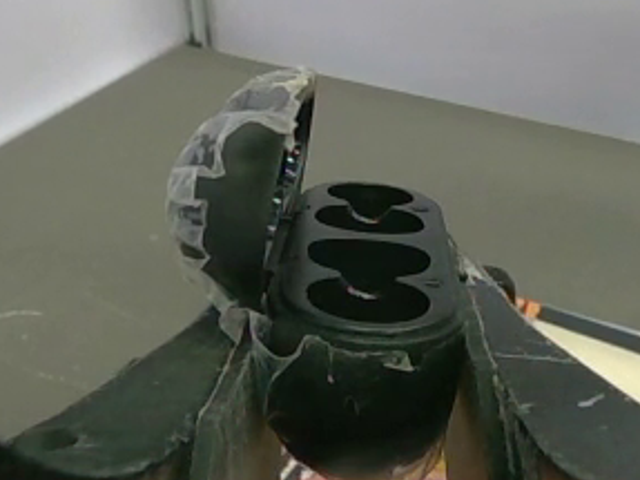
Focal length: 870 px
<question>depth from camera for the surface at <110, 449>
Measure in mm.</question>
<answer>73 mm</answer>
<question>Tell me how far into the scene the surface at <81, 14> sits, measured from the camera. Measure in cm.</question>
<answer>90.9 cm</answer>
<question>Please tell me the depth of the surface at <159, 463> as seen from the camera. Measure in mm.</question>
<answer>67 mm</answer>
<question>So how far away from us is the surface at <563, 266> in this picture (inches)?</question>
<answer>25.0 in</answer>
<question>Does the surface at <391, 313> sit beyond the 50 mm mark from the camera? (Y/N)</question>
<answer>Y</answer>
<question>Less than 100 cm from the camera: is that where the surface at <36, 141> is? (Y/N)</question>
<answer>Y</answer>
